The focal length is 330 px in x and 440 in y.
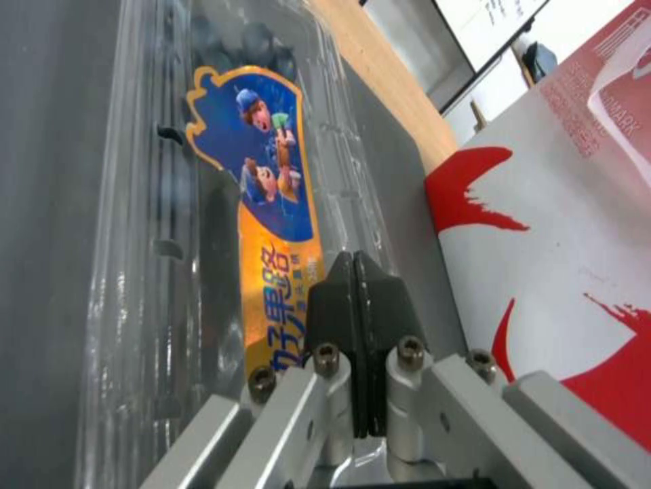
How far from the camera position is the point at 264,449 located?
6.8cm

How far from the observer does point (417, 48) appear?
114.43 inches

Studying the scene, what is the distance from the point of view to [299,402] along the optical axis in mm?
78

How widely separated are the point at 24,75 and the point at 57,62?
13 millimetres

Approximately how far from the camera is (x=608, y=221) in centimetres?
22.4

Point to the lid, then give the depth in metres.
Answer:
(169, 272), 0.122 metres

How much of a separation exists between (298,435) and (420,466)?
0.042 metres

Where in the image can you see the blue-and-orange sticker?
(272, 225)

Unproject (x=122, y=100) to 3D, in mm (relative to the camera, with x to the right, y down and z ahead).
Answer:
(-82, -47, 136)

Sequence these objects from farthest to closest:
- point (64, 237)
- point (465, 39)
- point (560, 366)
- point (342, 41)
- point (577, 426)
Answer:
point (465, 39)
point (342, 41)
point (560, 366)
point (64, 237)
point (577, 426)

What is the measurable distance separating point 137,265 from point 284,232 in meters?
0.054

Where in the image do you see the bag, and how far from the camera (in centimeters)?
(563,225), 24.7 centimeters

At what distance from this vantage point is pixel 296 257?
0.436ft

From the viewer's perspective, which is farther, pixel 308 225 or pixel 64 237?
pixel 308 225

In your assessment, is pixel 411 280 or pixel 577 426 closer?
pixel 577 426

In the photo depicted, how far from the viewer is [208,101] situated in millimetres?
141

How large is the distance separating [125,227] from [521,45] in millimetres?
3153

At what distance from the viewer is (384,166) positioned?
1.058 feet

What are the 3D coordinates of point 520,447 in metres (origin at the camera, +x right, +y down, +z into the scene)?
(0.039, 0.028, 0.062)

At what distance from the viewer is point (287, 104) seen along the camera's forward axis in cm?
16.2
